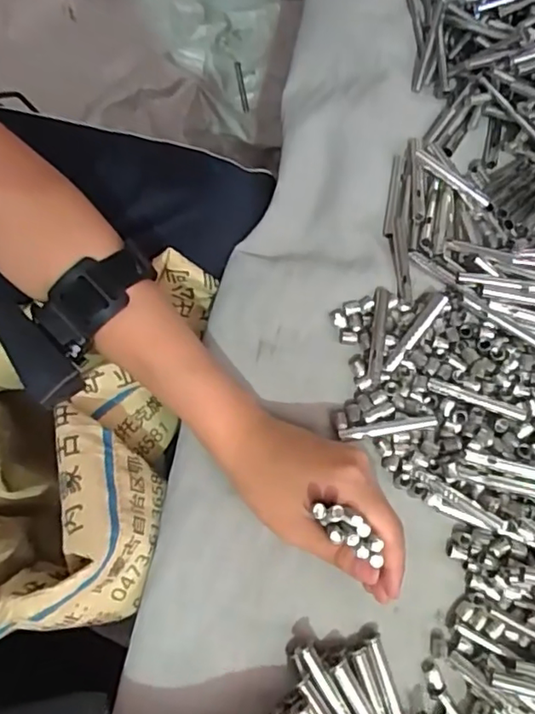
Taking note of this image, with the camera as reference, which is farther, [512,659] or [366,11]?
[366,11]

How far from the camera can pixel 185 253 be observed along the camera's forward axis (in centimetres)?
42.1

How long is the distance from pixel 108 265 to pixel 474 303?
242 mm

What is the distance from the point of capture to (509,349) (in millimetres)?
390

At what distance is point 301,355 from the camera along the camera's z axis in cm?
40.1

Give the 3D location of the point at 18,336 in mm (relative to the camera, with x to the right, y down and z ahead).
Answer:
(-146, -13, 350)

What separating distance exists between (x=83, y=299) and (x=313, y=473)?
16.1 cm

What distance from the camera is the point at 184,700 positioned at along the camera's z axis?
34.6 centimetres

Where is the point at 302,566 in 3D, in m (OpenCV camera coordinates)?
(0.023, 0.130, 0.367)

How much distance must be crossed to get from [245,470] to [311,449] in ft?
0.132

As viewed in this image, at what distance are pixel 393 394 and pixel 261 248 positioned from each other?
0.461 feet

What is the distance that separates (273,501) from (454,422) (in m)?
0.137

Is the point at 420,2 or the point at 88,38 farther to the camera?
the point at 88,38

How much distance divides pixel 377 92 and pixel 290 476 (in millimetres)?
308

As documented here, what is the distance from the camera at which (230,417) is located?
13.47 inches

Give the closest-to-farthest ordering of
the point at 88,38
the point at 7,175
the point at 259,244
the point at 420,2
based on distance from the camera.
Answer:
the point at 7,175
the point at 259,244
the point at 420,2
the point at 88,38

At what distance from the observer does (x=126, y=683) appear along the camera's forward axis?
0.351 m

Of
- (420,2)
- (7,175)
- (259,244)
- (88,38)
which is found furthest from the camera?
(88,38)

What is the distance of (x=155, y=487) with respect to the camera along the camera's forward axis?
39.0cm

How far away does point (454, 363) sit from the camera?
0.394 meters

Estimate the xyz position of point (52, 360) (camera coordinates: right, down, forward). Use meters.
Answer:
(-0.124, 0.001, 0.346)

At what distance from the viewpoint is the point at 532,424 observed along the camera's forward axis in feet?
1.238

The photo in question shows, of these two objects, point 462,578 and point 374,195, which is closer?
point 462,578
